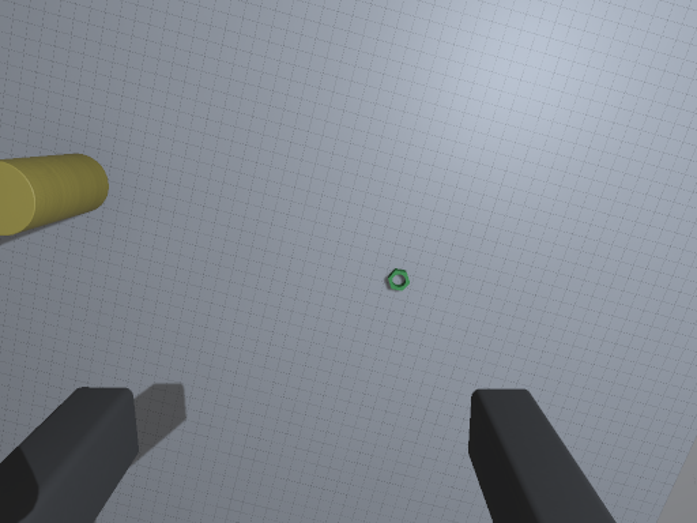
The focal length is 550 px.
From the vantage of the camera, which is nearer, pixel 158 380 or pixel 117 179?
pixel 117 179

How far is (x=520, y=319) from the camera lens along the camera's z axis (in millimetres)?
377

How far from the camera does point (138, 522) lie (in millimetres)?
422

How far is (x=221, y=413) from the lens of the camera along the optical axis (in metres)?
0.399

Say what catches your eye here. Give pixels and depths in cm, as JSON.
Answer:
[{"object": "cylinder", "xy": [48, 189], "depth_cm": 29.3}, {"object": "nut", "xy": [399, 286], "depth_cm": 36.8}]

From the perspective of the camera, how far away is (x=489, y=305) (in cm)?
37.6

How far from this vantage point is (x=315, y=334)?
384 millimetres

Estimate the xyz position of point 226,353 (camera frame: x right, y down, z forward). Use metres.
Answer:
(-0.085, 0.064, 0.388)

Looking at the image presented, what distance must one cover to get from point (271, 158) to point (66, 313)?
18.1 centimetres

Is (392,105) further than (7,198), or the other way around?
(392,105)

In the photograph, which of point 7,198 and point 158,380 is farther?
point 158,380

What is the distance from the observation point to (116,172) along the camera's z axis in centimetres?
36.1

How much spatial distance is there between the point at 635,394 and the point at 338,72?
0.977ft

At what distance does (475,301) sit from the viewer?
37.5cm

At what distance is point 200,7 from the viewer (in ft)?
1.105

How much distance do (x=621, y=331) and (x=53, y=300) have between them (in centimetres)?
39.0

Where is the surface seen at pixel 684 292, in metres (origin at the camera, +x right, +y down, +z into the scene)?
(0.224, 0.020, 0.370)

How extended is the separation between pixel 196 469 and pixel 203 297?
133 millimetres
